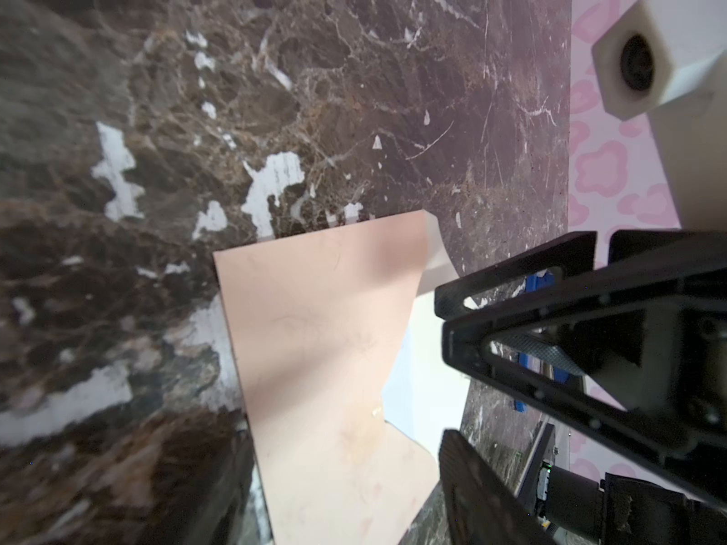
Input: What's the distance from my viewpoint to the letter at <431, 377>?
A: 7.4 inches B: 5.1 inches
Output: A
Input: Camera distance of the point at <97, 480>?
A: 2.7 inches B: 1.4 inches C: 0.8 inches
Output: A
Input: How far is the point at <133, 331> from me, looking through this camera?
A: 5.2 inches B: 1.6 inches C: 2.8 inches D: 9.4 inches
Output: C
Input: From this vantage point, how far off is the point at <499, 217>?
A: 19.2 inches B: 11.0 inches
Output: B
